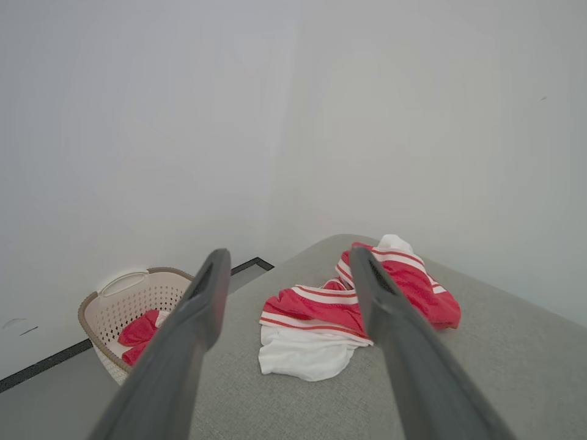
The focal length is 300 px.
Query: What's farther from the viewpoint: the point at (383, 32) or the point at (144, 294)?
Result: The point at (144, 294).
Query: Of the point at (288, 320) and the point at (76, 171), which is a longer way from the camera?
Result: The point at (76, 171).
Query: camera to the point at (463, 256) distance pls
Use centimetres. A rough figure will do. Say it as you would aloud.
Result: Sixty-seven centimetres.
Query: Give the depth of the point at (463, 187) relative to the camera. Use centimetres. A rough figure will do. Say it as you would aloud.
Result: Sixty-two centimetres.
